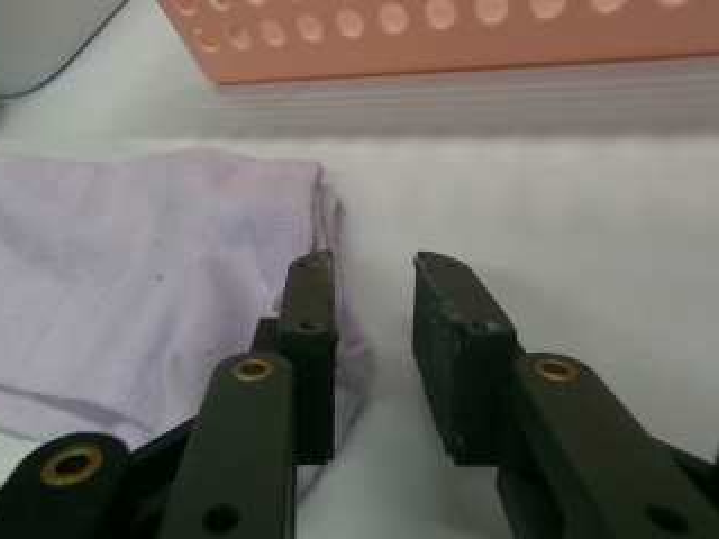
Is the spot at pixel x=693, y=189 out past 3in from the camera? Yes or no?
yes
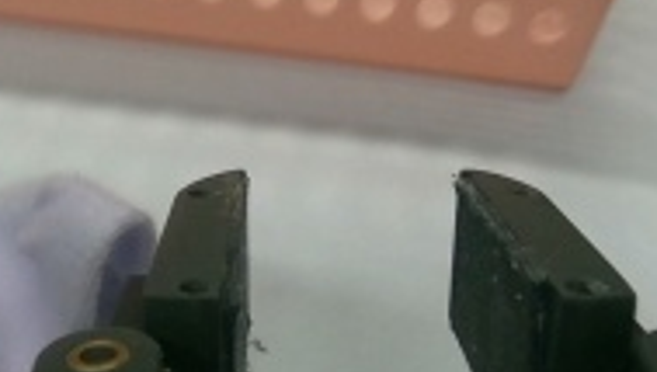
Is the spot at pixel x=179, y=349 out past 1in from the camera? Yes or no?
yes
